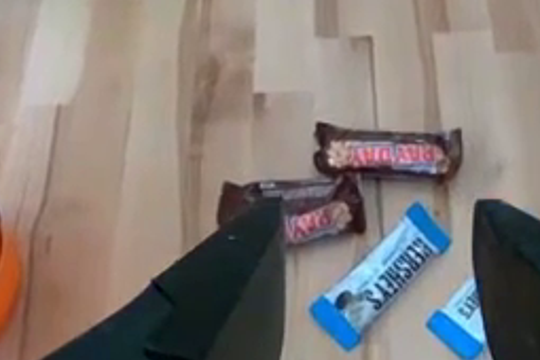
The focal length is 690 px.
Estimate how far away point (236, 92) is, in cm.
49.5
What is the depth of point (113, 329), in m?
0.064
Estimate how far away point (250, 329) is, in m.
0.076
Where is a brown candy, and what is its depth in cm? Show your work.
Pixel: (378, 153)
Opposite edges: (319, 148), (460, 155)
Apparent size = √((460 - 319)² + (155 - 148)²) = 141 px
True size ≈ 9.1 cm
Depth = focal length · true size / apparent size = 690 · 9.1 / 141 = 44.5 cm
